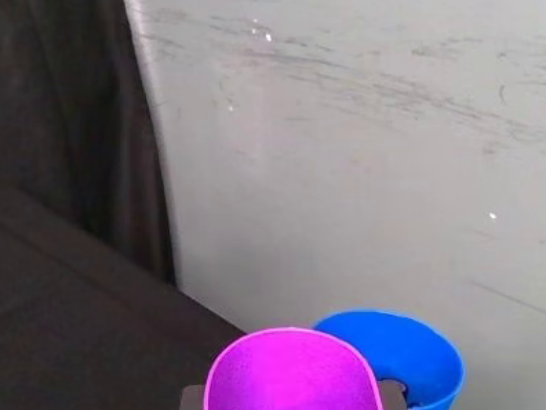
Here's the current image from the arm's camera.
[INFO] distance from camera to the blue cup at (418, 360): 0.288m
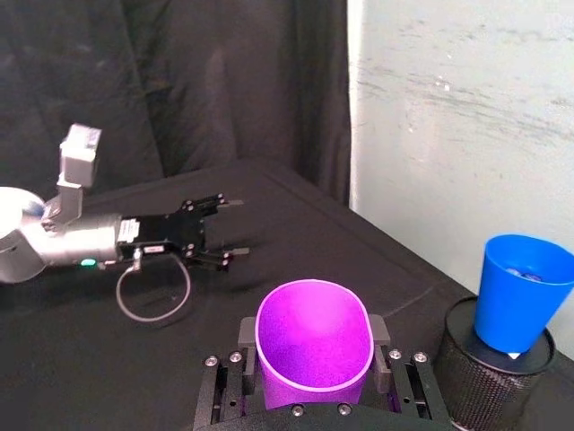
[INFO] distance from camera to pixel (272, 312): 0.162m
